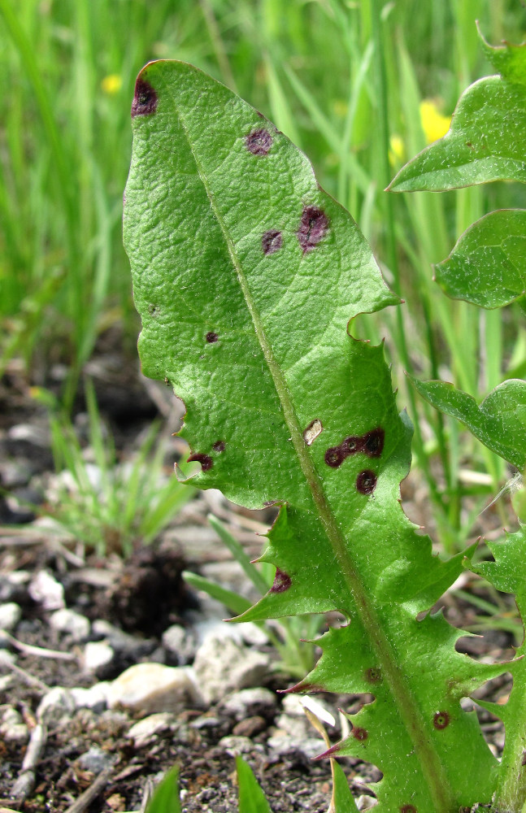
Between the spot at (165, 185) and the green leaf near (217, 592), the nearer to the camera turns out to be the spot at (165, 185).
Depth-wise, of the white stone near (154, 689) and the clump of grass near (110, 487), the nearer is the white stone.
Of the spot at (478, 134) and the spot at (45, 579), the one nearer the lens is the spot at (478, 134).
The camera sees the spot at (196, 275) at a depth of 22.7cm.
